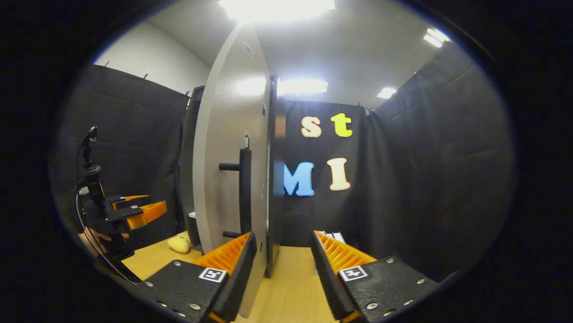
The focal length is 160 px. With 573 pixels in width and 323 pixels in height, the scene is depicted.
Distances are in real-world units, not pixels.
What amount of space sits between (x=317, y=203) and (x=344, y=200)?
8.22 inches

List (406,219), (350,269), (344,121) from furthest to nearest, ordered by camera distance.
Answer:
1. (344,121)
2. (406,219)
3. (350,269)

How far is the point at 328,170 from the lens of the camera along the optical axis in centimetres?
110.6

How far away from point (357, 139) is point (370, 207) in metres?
0.62

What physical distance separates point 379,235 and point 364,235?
4.92 inches

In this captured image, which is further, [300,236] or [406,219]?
[300,236]

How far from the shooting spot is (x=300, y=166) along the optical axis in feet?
3.65

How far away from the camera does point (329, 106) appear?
1.25m

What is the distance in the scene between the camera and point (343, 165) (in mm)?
1115

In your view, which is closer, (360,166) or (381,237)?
(381,237)

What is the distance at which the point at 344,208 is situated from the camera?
3.330ft

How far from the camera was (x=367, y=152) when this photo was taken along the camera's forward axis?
1.13 meters

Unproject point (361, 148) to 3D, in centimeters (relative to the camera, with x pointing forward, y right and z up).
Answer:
(115.5, 62.2, 12.0)

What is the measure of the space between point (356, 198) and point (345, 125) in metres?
0.69

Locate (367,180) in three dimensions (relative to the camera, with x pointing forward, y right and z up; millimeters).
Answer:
(1034, 616, -157)

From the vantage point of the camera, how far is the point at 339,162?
1.12 m

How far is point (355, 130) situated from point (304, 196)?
75.9cm

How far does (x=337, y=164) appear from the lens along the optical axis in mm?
1119

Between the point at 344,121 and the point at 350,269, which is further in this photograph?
the point at 344,121

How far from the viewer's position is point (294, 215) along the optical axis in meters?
1.02

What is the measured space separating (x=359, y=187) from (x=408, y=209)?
436 millimetres

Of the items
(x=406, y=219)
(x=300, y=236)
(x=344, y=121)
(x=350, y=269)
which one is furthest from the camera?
(x=344, y=121)

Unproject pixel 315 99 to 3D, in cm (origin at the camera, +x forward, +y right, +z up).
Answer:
(142.9, 29.6, 71.7)
